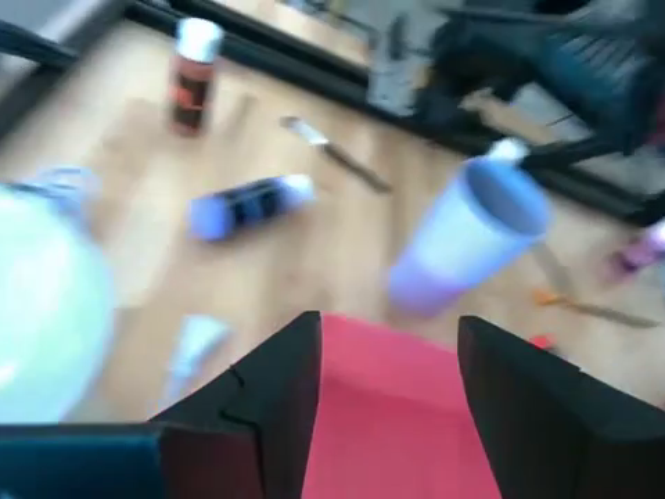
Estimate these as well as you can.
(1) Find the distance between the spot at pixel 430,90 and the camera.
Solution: About 524 millimeters
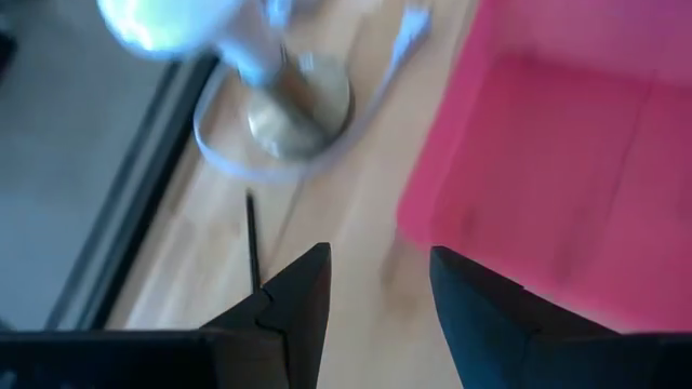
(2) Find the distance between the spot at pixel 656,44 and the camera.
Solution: About 222 millimeters
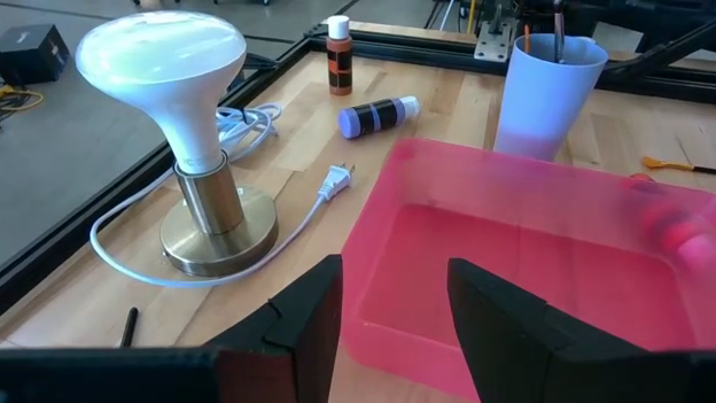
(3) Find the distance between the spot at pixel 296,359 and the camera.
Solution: About 60 millimeters
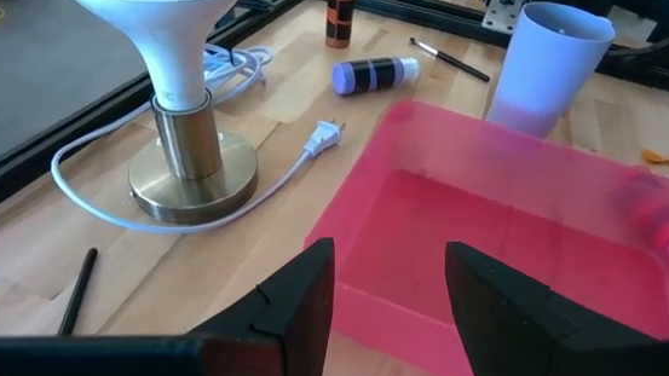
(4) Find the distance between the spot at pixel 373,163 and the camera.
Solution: About 302 millimeters
